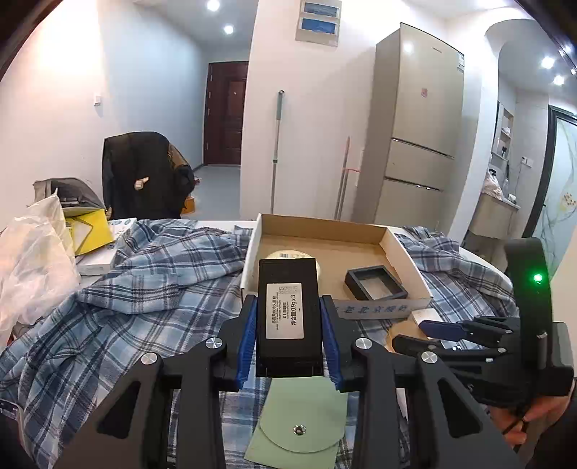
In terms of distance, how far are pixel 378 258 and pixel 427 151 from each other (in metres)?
1.18

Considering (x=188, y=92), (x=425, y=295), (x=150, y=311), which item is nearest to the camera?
(x=150, y=311)

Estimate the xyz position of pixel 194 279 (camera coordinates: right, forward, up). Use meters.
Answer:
(-0.123, 0.272, -0.048)

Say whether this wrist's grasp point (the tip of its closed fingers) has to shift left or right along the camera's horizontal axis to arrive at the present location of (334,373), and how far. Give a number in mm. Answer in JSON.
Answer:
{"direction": "right", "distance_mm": 17}

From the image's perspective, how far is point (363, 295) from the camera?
0.881 ft

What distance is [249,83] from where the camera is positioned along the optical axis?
1.30m

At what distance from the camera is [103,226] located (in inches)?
12.19

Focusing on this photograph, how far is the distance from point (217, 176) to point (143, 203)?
7.956 ft

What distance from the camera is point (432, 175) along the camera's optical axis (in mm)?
1169

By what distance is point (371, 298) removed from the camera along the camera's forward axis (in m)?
0.26

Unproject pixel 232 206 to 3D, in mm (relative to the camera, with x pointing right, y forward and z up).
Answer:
(-614, 2362, 407)

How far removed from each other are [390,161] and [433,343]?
1256mm

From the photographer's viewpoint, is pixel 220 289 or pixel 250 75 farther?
pixel 250 75

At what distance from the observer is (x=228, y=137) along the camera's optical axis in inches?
150.02

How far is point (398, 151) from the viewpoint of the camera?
3.660ft

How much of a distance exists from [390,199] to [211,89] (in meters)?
3.97

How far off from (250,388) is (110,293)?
0.592 ft

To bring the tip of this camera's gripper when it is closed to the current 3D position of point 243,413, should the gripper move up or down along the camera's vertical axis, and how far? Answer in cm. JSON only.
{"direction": "down", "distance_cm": 10.6}

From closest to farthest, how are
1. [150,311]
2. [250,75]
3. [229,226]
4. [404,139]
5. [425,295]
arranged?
1. [150,311]
2. [425,295]
3. [229,226]
4. [404,139]
5. [250,75]

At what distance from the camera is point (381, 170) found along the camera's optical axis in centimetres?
126.2

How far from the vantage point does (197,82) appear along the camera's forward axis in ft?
9.37

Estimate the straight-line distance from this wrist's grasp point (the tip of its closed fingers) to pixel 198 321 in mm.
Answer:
149

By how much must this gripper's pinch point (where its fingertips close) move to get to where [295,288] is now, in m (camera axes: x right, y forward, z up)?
(0.004, -0.014, 0.011)

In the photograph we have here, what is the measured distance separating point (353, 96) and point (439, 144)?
72.1cm

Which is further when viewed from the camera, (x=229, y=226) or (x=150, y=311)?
(x=229, y=226)

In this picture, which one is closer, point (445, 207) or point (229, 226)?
point (229, 226)

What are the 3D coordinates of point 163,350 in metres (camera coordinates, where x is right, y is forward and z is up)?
(-0.128, 0.181, -0.109)
